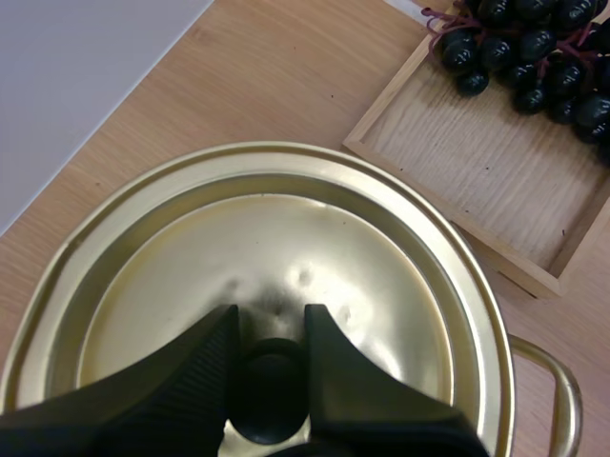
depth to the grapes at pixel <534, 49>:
21.4 cm.
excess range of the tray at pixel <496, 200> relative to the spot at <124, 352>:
11.1 cm.
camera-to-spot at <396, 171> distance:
23.4 cm.
